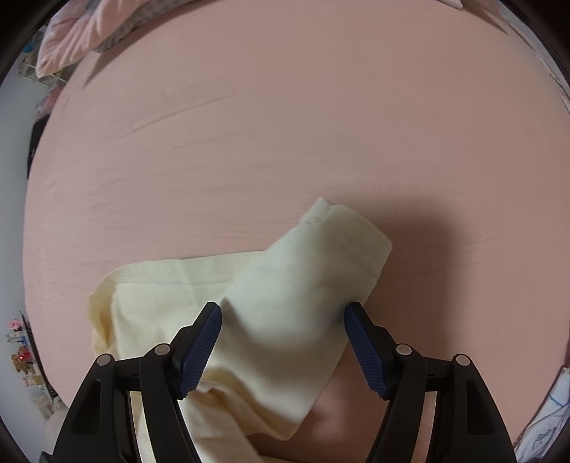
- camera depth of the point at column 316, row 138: 120 mm
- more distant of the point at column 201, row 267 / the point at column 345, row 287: the point at column 201, row 267
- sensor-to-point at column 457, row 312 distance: 96 mm
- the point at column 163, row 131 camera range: 151 mm
